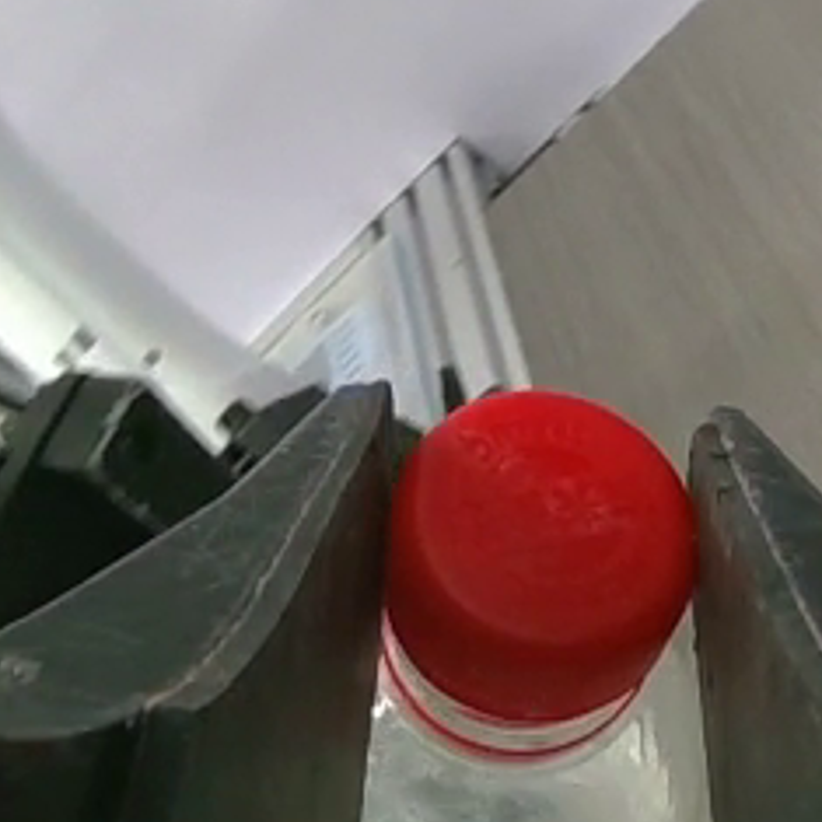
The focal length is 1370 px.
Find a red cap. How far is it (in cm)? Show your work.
Pixel: (540, 522)
Endpoints: (523, 723), (560, 392)
Size in the image = sqrt((560 - 523)^2 + (723 - 392)^2) = 333 px
Real size ≈ 3.2 cm
Distance = focal length * real size / size in the image = 1370 * 3.2 / 333 = 13.2 cm
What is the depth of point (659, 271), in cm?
62.6
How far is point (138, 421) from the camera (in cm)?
24.4
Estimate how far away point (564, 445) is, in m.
0.137
